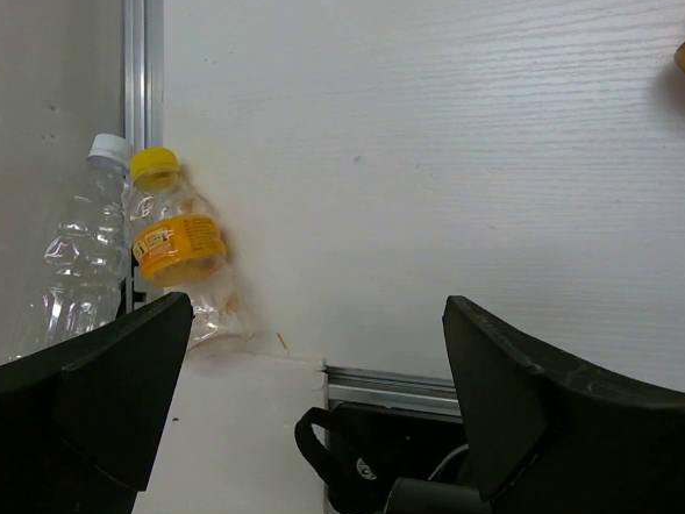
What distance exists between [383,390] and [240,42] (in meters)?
0.251

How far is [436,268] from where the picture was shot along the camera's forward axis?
272mm

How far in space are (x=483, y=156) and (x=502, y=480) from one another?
0.199 m

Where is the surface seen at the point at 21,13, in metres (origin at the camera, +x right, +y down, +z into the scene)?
(-0.234, -0.178, 0.323)

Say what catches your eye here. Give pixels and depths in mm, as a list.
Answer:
- white-capped bottle (84, 249): 380 mm
- yellow-capped bottle (183, 261): 283 mm
- metal rail (142, 75): 374 mm

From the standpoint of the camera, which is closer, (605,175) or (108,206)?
(605,175)

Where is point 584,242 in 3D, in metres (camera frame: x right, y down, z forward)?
(0.129, -0.008, 0.245)

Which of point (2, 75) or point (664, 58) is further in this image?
point (2, 75)

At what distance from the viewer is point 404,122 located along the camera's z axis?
27.4cm

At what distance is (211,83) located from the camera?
32.0cm

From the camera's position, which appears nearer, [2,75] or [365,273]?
[365,273]

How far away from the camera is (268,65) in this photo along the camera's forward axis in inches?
11.95

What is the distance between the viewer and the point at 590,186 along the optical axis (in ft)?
0.795

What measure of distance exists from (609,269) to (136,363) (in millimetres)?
232

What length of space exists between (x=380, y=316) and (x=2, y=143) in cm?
29.1

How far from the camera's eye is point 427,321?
0.903 feet

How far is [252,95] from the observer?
0.309 m

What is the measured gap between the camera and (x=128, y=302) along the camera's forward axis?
0.379m
